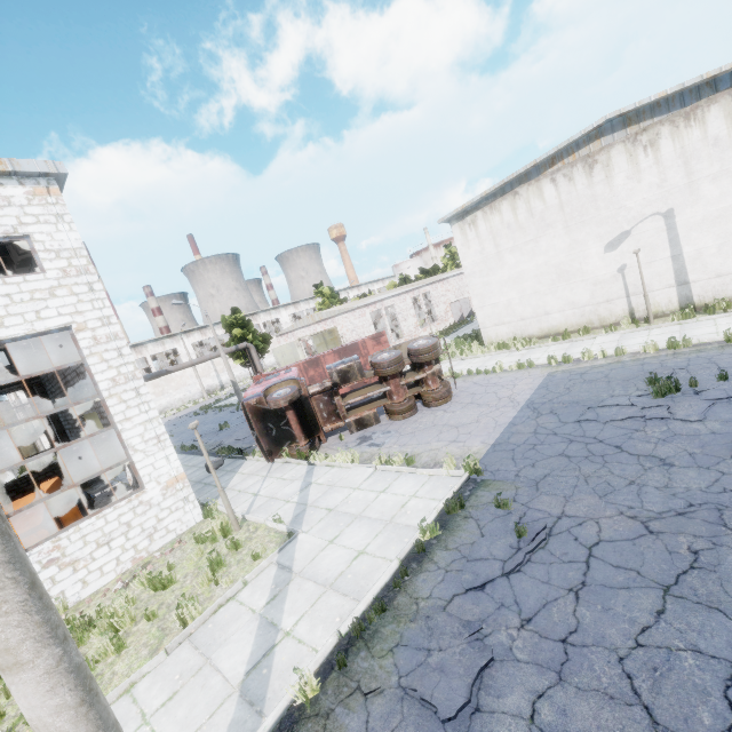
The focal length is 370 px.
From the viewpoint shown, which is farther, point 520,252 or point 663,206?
point 520,252

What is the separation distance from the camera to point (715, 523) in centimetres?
555

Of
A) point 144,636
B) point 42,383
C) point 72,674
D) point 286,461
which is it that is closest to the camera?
point 72,674

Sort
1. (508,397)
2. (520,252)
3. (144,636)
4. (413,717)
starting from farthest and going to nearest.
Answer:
(520,252) → (508,397) → (144,636) → (413,717)

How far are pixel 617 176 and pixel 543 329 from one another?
24.8 feet

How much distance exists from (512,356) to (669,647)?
15.4 meters

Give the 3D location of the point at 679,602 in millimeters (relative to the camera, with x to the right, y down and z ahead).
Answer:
(3971, 2987, 4629)

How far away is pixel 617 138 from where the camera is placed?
51.2 feet

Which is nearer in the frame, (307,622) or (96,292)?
(307,622)

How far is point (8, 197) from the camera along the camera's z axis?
9.59 m

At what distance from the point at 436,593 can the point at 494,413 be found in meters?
7.46

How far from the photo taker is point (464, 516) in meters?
7.67

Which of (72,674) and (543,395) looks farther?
(543,395)

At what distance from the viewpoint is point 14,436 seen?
47.6m

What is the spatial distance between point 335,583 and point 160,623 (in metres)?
3.89

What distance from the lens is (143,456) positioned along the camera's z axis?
10977 millimetres

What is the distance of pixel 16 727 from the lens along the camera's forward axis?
6.20 m

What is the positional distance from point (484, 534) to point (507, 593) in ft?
4.49

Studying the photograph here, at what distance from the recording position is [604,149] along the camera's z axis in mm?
15977

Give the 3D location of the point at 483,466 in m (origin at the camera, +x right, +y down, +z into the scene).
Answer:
(3.00, 2.56, 9.37)

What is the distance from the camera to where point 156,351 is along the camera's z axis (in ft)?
161

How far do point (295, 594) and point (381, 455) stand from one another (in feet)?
16.5

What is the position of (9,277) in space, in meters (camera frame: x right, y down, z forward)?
(-9.21, -2.29, 9.46)
